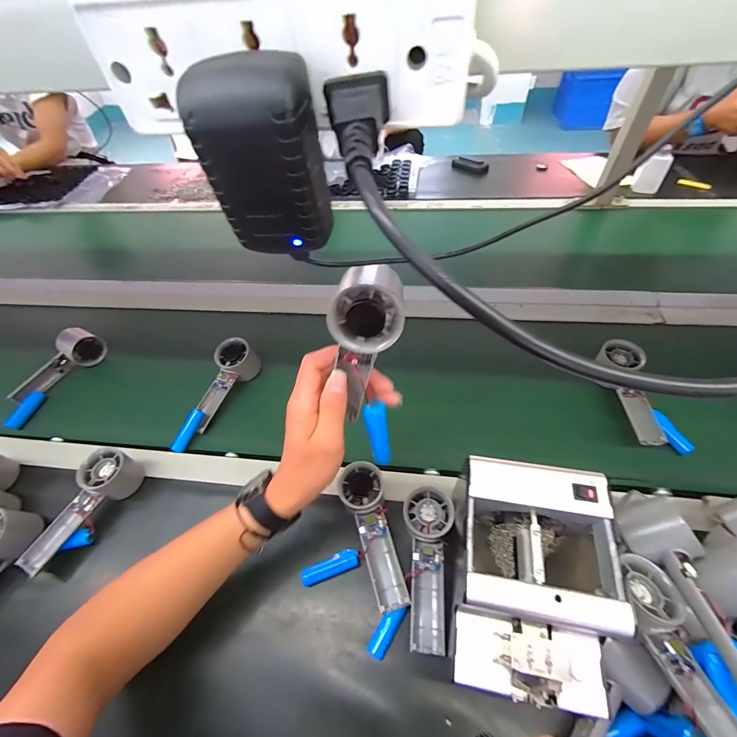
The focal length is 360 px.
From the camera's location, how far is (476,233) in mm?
946

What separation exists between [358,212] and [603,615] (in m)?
0.908

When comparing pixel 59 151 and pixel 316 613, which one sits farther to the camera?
pixel 59 151

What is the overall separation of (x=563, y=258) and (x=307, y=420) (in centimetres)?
94.6

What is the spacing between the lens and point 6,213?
100.3cm

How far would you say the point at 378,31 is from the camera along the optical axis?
14.4 centimetres

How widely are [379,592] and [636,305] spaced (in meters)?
0.646

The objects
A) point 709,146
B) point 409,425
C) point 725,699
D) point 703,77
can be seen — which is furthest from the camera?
point 709,146

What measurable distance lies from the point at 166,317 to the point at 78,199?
0.662m

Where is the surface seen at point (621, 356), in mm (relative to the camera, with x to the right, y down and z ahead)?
(381, -18, 541)

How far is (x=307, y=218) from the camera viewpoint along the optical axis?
0.173 meters

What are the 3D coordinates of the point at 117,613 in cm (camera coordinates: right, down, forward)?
(-22.2, 21.7, 32.3)

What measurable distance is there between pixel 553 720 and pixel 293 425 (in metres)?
0.375

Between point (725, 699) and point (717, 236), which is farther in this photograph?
point (717, 236)

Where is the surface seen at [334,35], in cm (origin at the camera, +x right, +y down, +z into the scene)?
(-1.4, -13.5, 14.5)

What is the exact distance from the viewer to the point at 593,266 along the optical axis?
1.015 meters

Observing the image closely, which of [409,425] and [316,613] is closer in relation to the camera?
[316,613]

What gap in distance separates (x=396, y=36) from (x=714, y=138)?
1.308 metres

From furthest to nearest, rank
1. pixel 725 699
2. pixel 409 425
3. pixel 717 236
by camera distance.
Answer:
pixel 717 236 > pixel 409 425 > pixel 725 699

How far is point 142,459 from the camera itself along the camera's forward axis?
0.527 meters

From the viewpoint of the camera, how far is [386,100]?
0.516ft

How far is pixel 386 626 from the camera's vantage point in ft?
1.283

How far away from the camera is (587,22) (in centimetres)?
16.5
